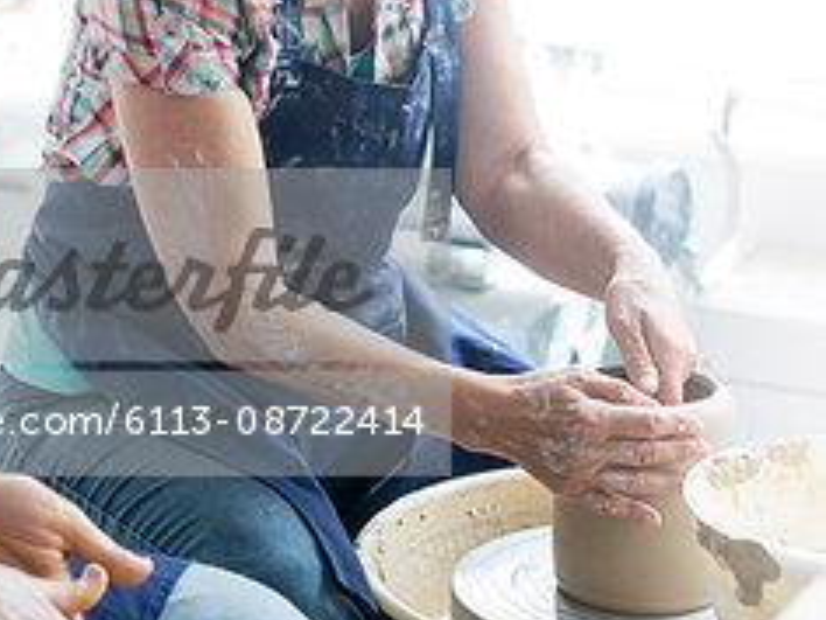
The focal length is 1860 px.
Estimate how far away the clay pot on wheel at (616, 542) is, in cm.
174.9
